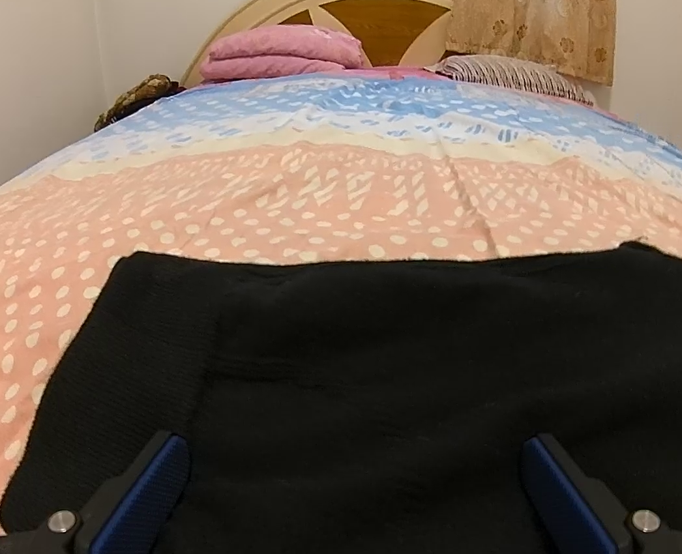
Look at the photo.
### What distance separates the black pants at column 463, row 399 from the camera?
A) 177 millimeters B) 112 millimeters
B) 112 millimeters

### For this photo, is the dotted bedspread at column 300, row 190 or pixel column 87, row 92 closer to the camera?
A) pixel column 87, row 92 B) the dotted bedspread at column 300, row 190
B) the dotted bedspread at column 300, row 190

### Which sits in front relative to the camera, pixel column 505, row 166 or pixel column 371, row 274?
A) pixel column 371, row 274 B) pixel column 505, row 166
A) pixel column 371, row 274

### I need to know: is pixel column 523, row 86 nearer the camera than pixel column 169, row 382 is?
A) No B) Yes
A) No

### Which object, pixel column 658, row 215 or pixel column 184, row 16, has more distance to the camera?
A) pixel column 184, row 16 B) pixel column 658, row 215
A) pixel column 184, row 16

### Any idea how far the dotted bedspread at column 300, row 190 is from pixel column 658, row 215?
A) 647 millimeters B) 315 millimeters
B) 315 millimeters

